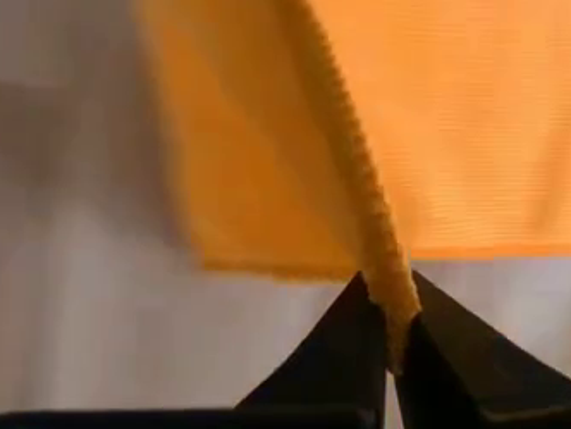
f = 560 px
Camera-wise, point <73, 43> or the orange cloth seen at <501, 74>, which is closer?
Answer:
point <73, 43>
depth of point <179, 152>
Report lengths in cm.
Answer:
18.1 centimetres
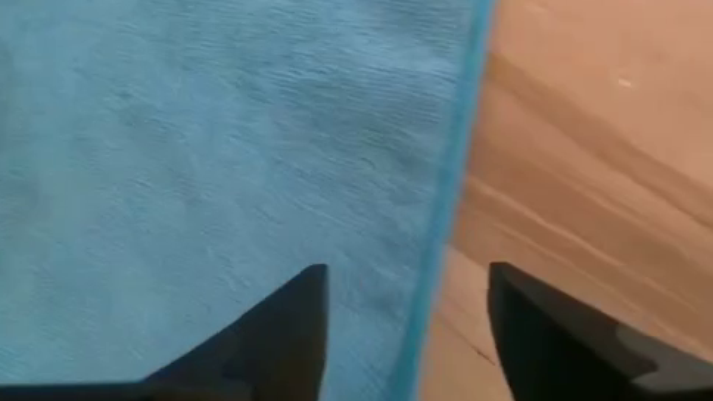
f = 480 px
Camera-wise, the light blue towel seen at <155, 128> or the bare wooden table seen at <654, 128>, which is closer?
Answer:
the bare wooden table
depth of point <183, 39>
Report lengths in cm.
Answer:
16.1 centimetres
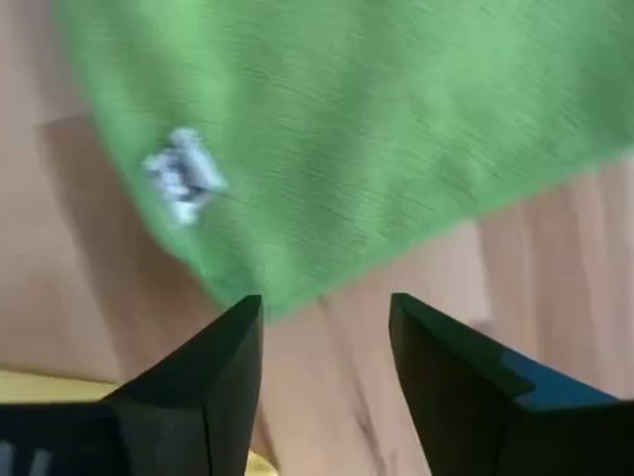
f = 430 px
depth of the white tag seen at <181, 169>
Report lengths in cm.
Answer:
13.0 centimetres
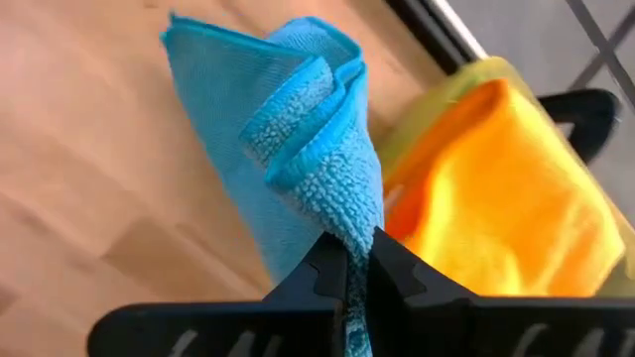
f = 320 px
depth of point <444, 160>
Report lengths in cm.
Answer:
19.6 centimetres
